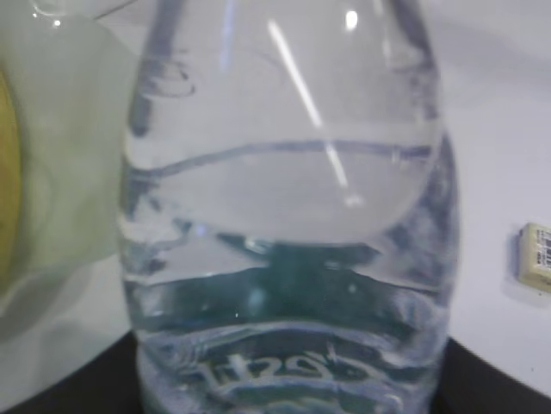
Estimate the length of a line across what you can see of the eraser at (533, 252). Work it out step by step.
Physical span ≈ 3.5 cm
Edge pixels: (533, 222), (533, 288)
Apparent span = 288 − 222 = 66 px
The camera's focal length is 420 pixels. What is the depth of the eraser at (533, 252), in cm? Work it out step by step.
Depth = focal length × physical span ÷ apparent span = 420 × 3.5 ÷ 66 = 22.3 cm
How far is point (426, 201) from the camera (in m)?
0.251
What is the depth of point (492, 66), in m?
0.329
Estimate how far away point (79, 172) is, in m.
0.233
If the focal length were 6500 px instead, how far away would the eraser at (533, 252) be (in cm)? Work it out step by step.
Depth = focal length × physical span ÷ apparent span = 6500 × 3.5 ÷ 66 = 344.7 cm
